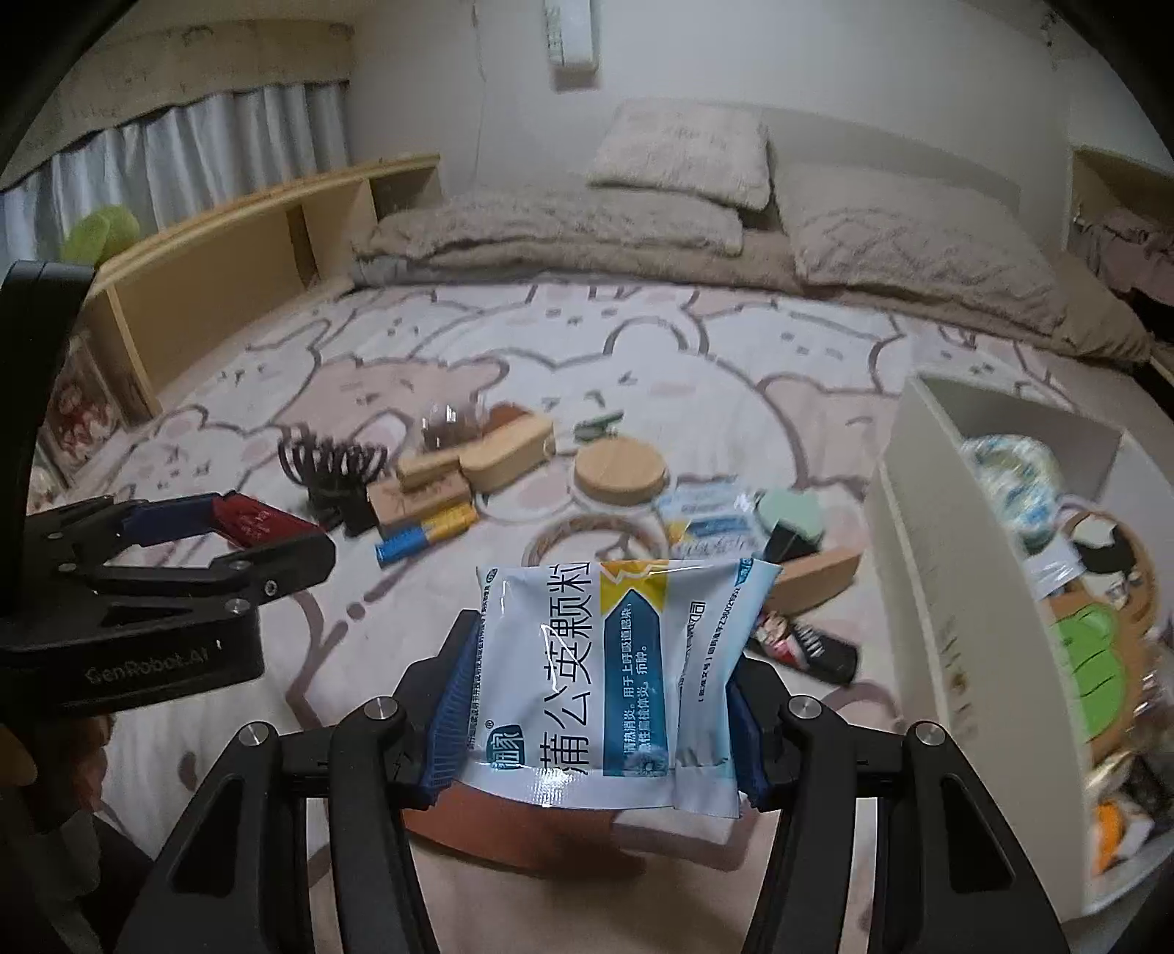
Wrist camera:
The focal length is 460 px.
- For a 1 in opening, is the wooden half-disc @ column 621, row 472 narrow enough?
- no
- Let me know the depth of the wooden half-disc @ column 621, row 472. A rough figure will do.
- 13 in
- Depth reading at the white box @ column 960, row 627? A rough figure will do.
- 6 in
